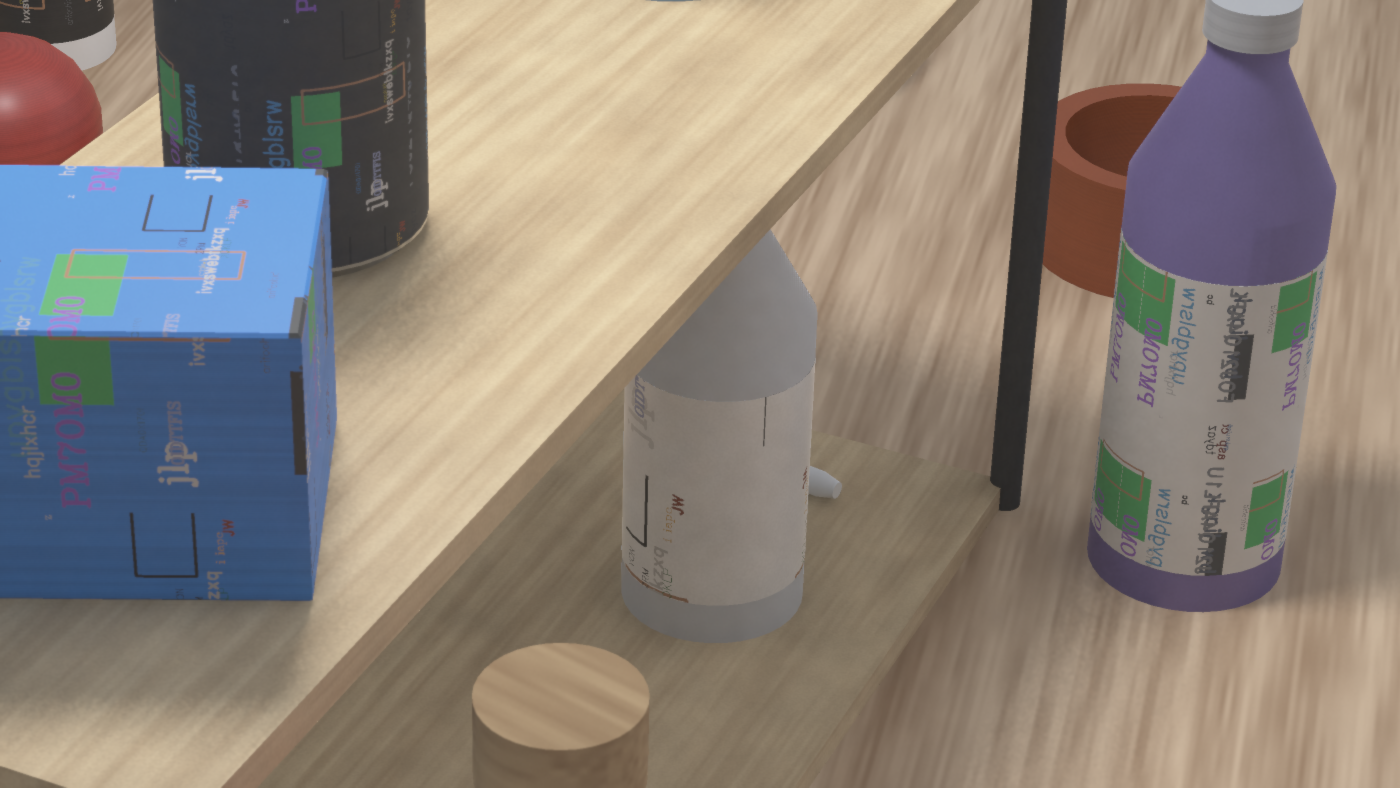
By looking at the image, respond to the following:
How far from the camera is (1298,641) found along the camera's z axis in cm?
108.5

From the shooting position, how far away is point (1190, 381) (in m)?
1.052

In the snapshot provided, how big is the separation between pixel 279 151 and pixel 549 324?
77 millimetres

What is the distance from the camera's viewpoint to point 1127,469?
108.3 cm

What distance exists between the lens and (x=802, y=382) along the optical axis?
3.360 feet

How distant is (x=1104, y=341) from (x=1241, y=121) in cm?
24.1

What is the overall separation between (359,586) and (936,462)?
0.487 meters

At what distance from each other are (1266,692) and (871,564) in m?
0.138

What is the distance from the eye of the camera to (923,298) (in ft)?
4.179

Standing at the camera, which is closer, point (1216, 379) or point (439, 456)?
point (439, 456)

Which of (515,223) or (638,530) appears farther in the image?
(638,530)

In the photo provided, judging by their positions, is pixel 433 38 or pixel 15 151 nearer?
pixel 433 38

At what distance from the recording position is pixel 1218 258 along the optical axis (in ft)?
3.371

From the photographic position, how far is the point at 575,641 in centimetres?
105.8

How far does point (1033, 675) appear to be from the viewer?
3.494ft

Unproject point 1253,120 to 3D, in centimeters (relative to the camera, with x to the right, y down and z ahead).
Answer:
(17.3, -8.5, 101.7)

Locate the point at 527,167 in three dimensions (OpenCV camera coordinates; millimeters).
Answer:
(-46, -60, 860)

